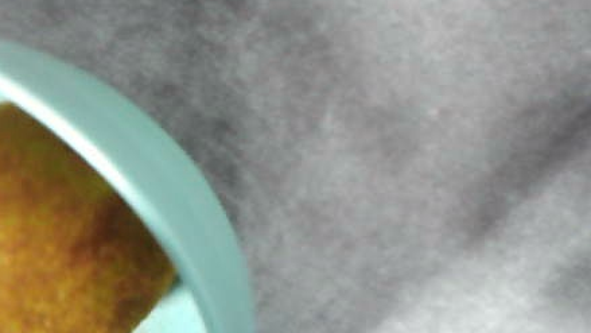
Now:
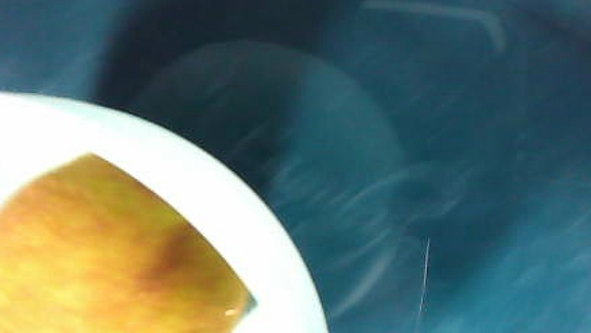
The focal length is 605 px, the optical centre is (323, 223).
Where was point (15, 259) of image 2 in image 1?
moved
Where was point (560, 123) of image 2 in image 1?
out of view
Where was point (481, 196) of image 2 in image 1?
out of view
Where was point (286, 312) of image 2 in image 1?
moved
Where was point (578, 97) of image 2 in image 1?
out of view
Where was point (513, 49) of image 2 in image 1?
out of view
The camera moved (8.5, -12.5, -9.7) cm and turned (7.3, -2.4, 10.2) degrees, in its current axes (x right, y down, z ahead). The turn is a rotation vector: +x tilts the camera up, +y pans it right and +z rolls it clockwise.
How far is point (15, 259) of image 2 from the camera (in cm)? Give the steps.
Same point in image 1: it moved, so can't triangulate
Depth ≈ 11.7 cm
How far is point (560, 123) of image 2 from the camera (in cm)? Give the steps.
Same point in image 1: out of view, so can't triangulate
Depth ≈ 15.7 cm
